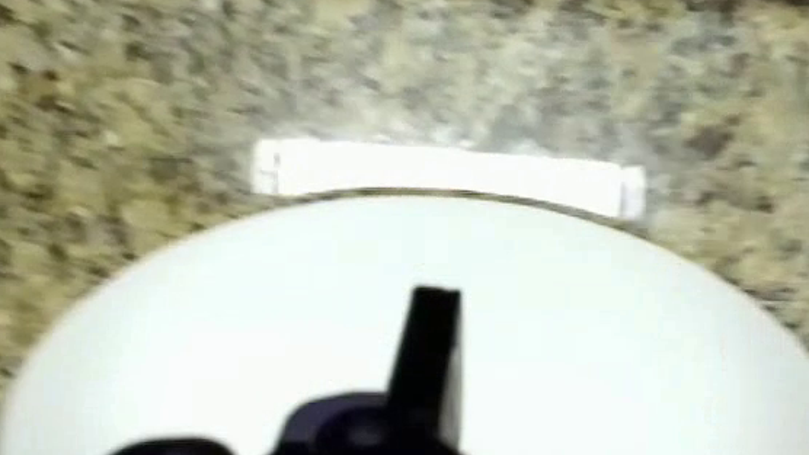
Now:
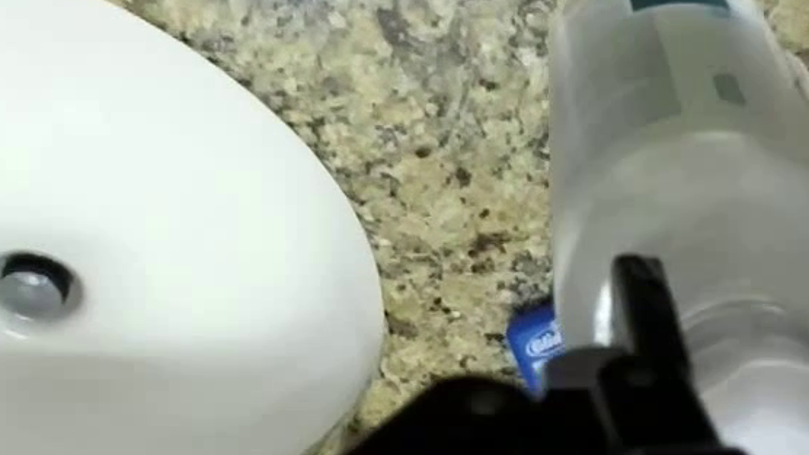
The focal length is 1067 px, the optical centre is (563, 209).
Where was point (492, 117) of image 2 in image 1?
out of view
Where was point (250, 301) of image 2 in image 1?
out of view
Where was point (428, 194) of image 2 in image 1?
out of view
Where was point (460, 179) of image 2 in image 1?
out of view
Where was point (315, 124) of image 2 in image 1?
out of view
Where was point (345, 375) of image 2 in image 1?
out of view
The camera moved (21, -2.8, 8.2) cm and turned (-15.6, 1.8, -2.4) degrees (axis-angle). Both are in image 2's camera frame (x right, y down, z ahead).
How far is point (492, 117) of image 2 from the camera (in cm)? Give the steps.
Match in image 1: out of view, so can't triangulate
Depth by eye ≈ 42.3 cm
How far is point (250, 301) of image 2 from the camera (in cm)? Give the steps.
Match in image 1: out of view, so can't triangulate
Depth by eye ≈ 48.2 cm
